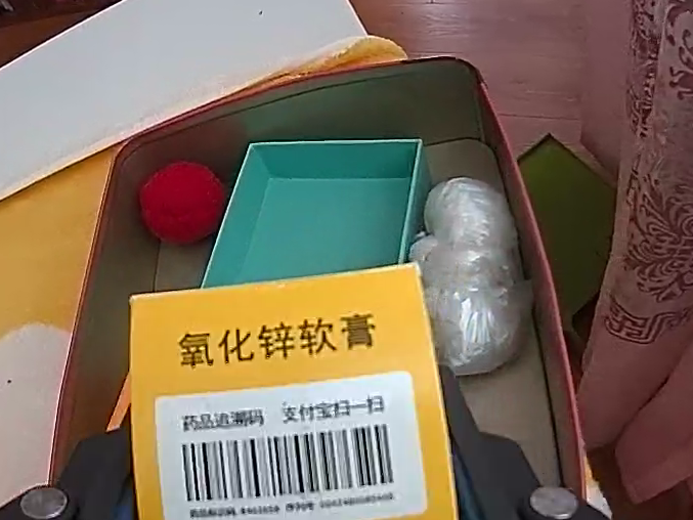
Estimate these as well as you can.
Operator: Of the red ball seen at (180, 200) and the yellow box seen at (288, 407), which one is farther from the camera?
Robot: The red ball
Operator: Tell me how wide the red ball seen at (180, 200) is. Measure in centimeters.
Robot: About 4.2 cm
